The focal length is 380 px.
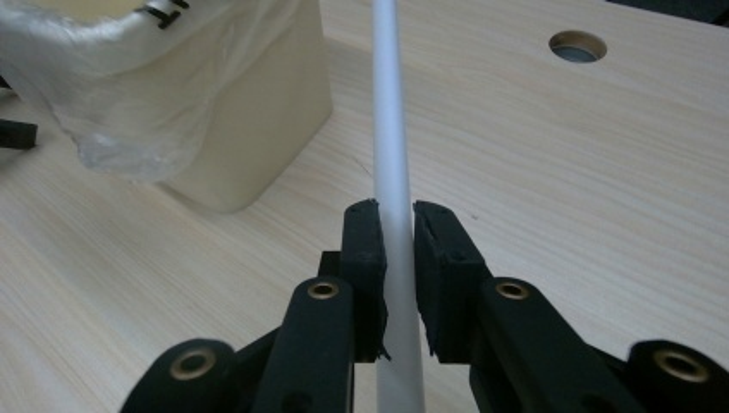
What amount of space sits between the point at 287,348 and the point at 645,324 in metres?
0.232

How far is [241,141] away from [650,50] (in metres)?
0.359

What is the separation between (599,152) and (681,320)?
0.407 ft

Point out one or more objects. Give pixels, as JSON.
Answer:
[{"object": "thin clear plastic liner", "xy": [105, 104]}]

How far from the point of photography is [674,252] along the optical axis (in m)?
0.229

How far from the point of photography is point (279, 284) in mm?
240

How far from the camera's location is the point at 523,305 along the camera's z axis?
6.6cm

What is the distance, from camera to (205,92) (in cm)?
19.0

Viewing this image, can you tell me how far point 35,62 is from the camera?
0.538ft

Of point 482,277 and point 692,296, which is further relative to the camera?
point 692,296

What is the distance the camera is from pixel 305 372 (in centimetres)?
5.2

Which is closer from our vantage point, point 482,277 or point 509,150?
point 482,277

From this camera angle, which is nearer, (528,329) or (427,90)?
(528,329)

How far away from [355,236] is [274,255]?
17.9 cm

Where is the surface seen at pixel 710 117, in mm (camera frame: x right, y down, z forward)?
(265, -67, 283)

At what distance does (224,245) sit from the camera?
260 millimetres

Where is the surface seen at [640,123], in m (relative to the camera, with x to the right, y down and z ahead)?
(0.214, -0.064, 0.286)

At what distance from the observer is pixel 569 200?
10.04 inches
